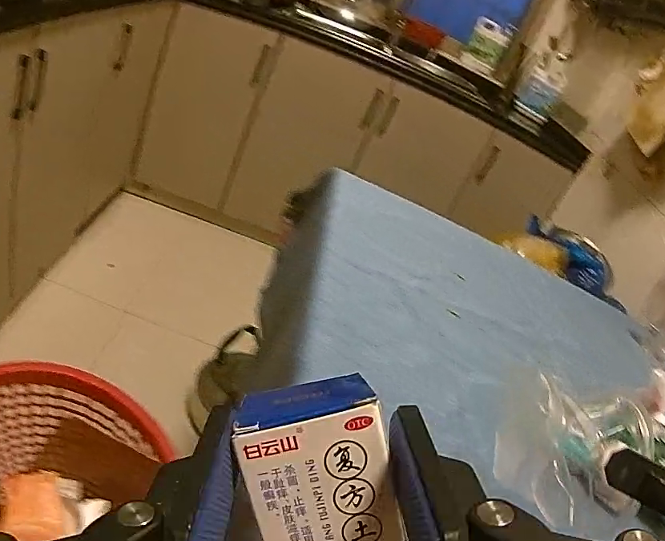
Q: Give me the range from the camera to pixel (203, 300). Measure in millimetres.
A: 1441 millimetres or so.
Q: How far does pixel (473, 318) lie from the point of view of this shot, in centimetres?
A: It's roughly 51.4 centimetres from the lens.
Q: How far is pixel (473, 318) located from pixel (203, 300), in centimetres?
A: Just about 107.4 centimetres.
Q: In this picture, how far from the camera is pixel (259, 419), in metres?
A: Around 0.110 metres.
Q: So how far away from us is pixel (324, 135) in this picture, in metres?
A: Its depth is about 1.563 metres.
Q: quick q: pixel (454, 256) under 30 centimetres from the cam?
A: no
